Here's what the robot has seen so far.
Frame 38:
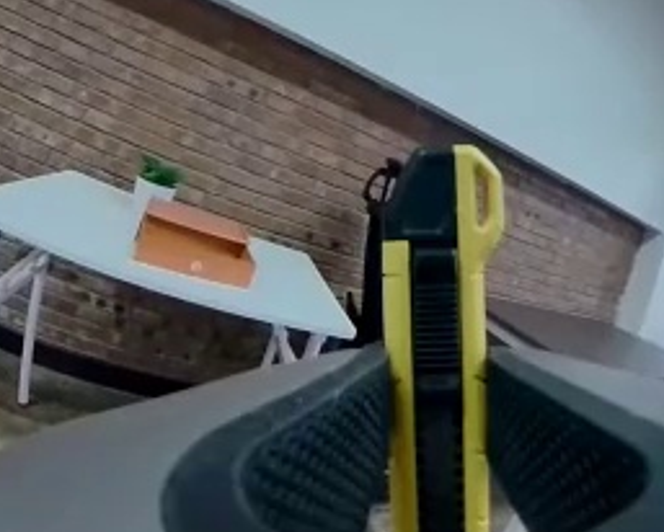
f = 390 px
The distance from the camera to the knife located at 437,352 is 0.1m.
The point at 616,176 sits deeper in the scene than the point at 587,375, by 1.7m.
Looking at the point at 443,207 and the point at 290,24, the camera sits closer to the point at 443,207.
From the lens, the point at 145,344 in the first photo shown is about 1.6m away.
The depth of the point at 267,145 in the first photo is 1.4m.
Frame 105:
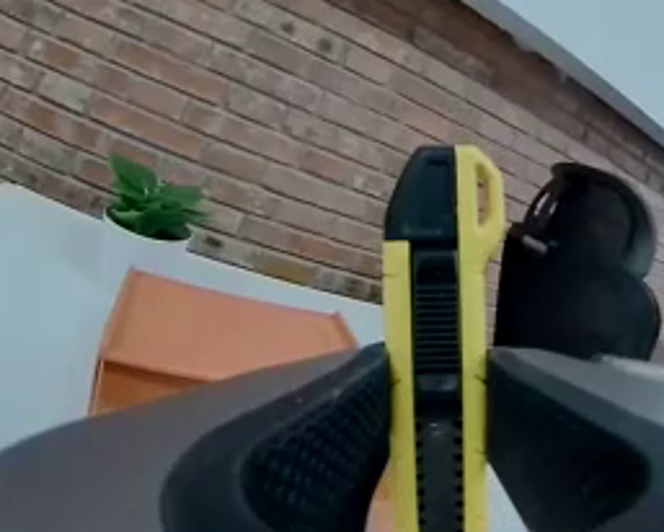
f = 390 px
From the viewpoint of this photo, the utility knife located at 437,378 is 0.1m away.
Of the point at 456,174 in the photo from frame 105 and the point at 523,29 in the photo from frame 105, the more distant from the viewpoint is the point at 523,29 in the photo from frame 105.
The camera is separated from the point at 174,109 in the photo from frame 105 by 0.7m.
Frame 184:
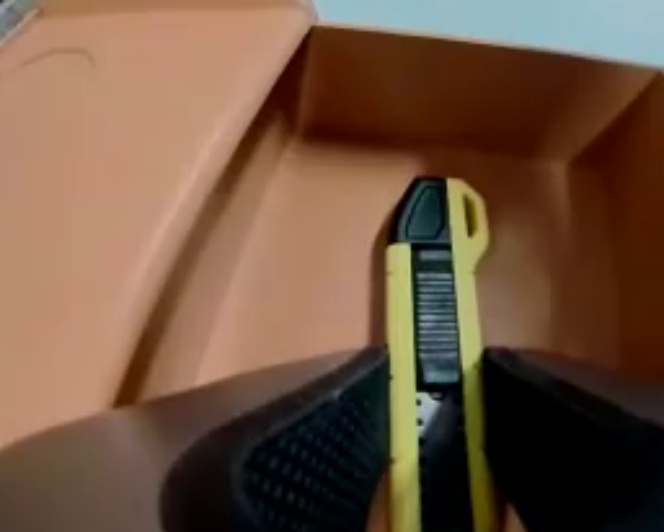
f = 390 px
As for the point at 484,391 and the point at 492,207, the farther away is the point at 492,207.
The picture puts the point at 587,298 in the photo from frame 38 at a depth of 2.1m.
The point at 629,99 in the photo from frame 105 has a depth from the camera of 0.8m.
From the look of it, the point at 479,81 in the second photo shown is 0.8m from the camera.
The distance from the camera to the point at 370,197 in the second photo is 0.9m.
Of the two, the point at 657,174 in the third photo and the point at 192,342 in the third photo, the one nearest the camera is the point at 657,174 in the third photo.
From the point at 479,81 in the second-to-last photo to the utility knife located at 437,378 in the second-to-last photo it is 0.9m.
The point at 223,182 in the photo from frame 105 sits 0.8m from the camera.
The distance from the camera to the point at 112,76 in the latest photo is 0.1m.
